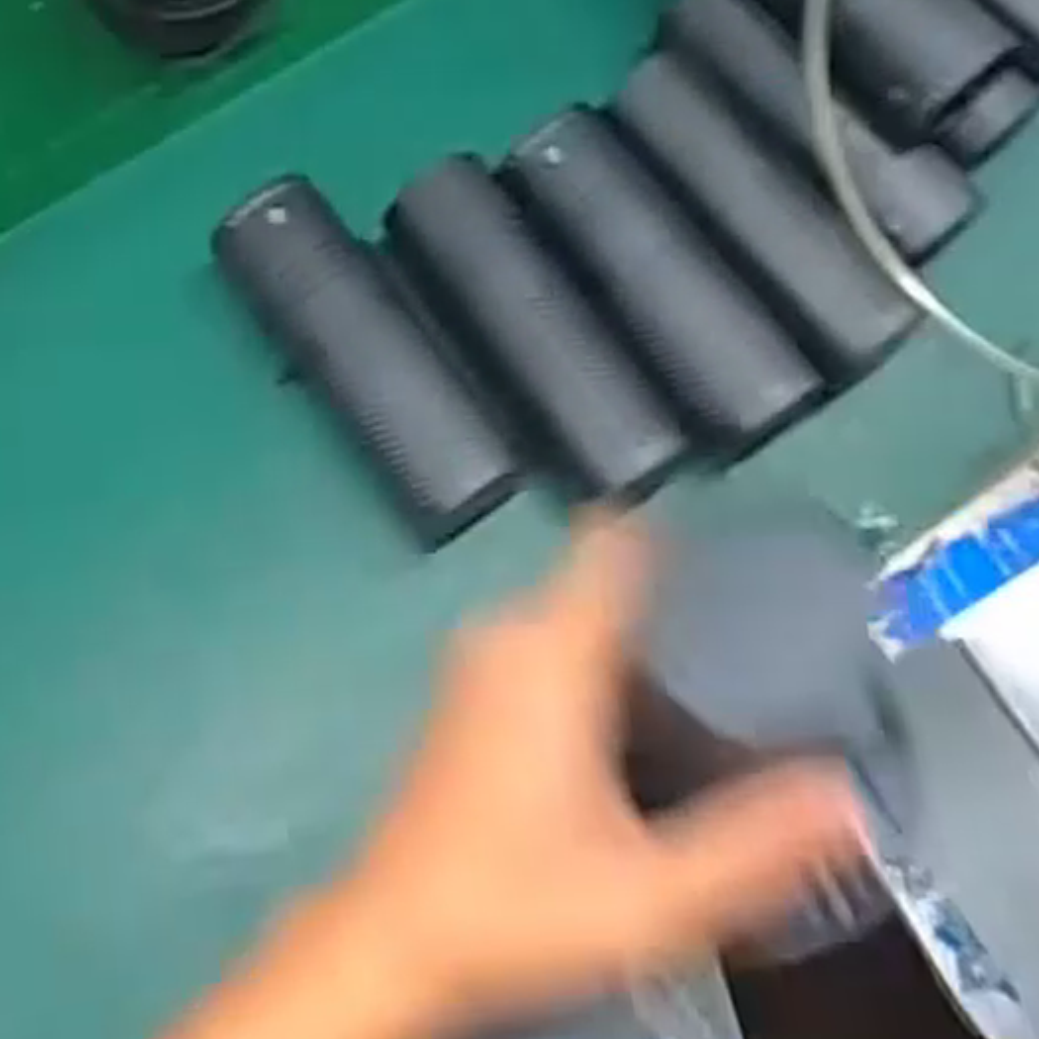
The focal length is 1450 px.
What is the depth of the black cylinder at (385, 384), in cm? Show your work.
Opposite edges: (245, 198), (482, 520)
Physical size ≈ 17.1 cm
Apparent size = √((482 - 245)² + (520 - 198)²) = 400 px
Depth = focal length × physical size / apparent size = 1450 × 17.1 / 400 = 62.0 cm
